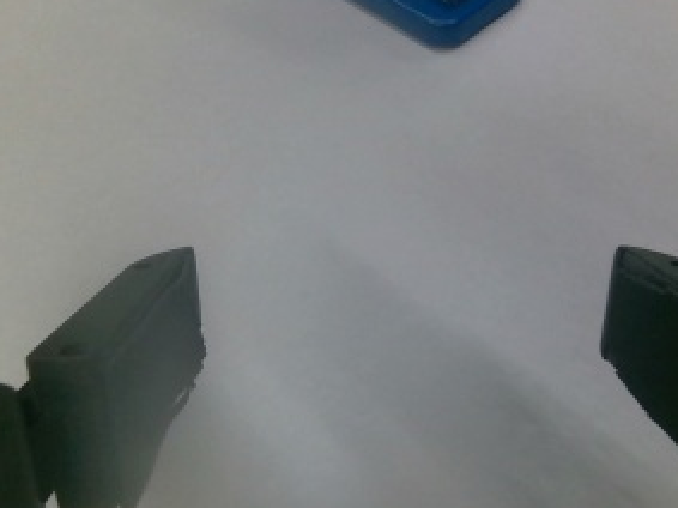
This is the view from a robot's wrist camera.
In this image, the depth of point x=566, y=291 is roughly 144 mm.
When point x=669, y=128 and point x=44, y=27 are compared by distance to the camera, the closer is point x=669, y=128.
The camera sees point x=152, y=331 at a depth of 78 mm.
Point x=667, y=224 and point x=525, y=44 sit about 86 mm from each other.
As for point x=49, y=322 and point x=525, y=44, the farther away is point x=525, y=44.
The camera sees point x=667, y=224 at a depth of 150 mm.
